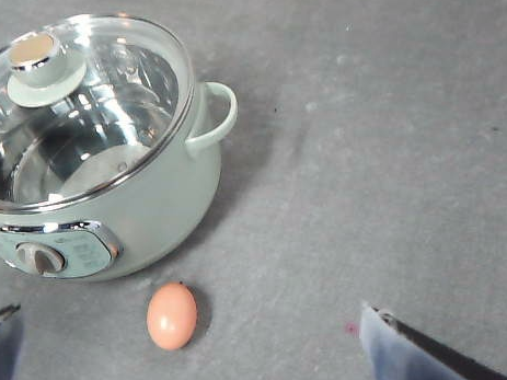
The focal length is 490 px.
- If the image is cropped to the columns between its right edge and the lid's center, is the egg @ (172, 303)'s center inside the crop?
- yes
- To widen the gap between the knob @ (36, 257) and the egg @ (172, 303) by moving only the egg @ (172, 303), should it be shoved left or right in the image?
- right
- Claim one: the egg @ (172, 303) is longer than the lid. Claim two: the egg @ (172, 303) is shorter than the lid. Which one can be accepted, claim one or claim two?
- claim two
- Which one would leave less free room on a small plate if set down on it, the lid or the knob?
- the lid
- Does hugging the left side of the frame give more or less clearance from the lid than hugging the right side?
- less
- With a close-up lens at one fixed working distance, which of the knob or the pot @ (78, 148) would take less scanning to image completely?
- the knob
